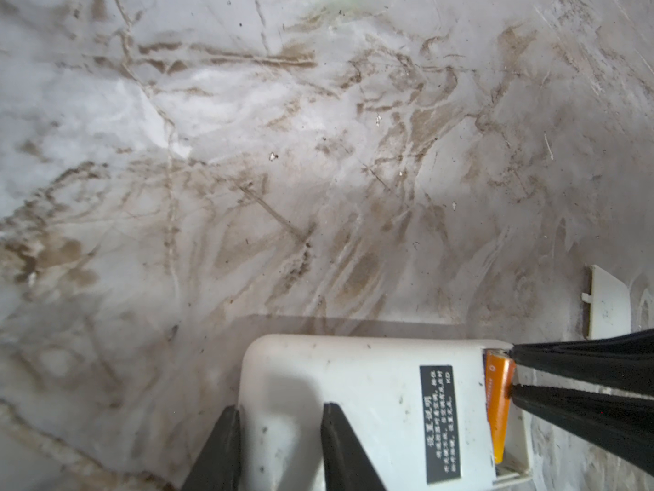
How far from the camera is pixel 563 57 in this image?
0.912 feet

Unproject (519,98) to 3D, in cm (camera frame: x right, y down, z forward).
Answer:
(12.6, -9.3, 23.4)

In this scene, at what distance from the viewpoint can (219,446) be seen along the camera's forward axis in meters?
0.073

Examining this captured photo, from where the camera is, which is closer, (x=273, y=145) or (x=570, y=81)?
(x=273, y=145)

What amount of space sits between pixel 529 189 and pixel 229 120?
7.49 inches

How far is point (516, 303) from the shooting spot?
18.8cm

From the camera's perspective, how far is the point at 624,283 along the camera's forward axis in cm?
25.0

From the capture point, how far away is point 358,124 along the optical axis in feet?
0.514

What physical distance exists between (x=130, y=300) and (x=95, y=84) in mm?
73

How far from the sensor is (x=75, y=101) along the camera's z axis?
0.310ft

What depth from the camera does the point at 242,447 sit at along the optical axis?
88 millimetres

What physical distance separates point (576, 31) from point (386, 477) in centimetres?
35.9

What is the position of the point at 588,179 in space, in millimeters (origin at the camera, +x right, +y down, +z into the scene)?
(184, -44, 257)

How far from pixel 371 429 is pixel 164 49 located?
152 mm

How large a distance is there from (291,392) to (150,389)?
0.045 m

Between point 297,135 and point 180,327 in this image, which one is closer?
point 180,327

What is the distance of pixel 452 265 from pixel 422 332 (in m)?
0.038

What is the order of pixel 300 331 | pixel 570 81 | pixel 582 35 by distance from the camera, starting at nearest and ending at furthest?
pixel 300 331
pixel 570 81
pixel 582 35

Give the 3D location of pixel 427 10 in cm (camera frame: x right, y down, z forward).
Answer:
(5.9, -13.4, 20.4)

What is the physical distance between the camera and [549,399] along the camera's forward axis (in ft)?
0.448

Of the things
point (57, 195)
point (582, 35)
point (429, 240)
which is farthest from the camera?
point (582, 35)

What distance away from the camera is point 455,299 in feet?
0.542

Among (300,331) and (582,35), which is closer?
(300,331)
